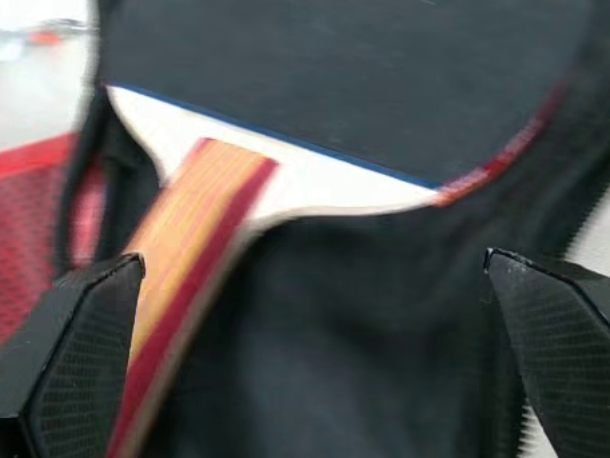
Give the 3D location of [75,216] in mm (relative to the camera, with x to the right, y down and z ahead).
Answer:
(-74, -4, 164)

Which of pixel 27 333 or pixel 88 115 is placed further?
pixel 88 115

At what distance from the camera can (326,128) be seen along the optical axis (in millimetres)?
164

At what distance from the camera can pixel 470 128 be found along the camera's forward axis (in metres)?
0.157

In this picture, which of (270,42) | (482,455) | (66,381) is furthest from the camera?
(270,42)

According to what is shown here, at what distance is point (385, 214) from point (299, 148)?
0.106 ft

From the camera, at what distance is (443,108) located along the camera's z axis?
162mm

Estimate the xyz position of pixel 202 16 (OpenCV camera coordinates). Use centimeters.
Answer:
(-3.7, -7.8, 18.9)

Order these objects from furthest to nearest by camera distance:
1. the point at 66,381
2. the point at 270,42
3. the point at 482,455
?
the point at 270,42, the point at 482,455, the point at 66,381

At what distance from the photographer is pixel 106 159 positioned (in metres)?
0.172

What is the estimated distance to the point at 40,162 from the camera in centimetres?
18.0

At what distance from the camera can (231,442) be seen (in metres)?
0.139

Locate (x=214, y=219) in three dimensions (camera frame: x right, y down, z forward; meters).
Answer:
(-0.026, -0.003, 0.148)

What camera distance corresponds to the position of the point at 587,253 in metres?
0.153

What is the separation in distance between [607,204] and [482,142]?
0.041 m

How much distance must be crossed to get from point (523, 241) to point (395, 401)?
0.055 meters

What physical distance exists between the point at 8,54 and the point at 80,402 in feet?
0.686

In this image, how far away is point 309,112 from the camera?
0.167 m

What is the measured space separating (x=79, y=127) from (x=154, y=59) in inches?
1.40

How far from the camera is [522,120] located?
0.157 metres

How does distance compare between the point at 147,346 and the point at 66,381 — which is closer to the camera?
the point at 66,381

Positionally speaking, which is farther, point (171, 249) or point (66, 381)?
point (171, 249)

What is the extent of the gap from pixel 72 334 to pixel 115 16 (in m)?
0.159
